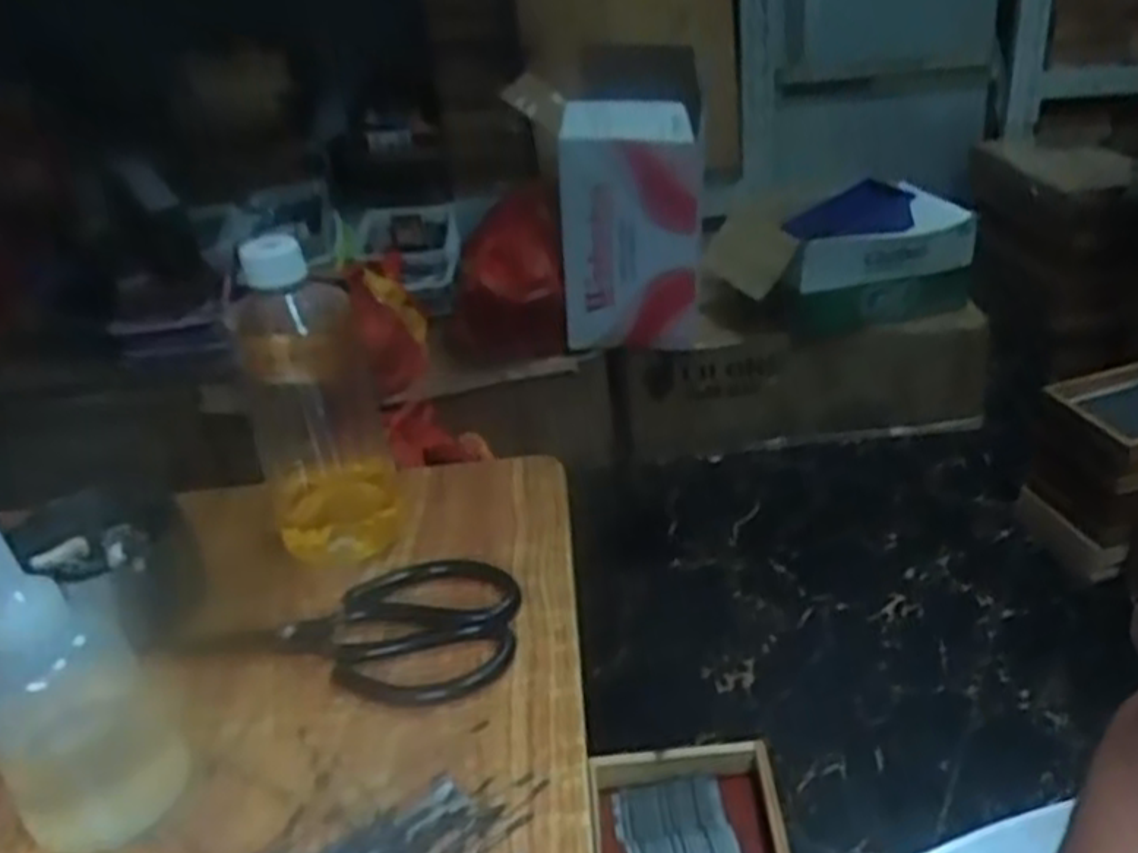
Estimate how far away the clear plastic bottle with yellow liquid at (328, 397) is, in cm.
56.3
